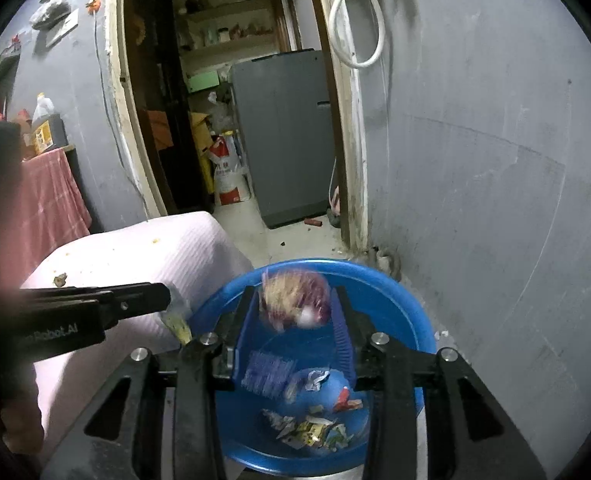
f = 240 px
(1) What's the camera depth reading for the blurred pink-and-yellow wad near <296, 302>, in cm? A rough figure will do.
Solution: 12 cm
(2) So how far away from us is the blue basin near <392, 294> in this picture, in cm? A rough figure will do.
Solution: 25 cm
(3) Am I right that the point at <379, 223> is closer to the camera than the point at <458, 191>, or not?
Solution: no
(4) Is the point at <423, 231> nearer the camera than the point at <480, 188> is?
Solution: no
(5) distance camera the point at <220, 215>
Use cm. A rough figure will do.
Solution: 149 cm
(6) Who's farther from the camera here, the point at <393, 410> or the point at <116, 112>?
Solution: the point at <116, 112>
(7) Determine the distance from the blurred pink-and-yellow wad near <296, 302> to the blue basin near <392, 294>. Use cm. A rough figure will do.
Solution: 18 cm
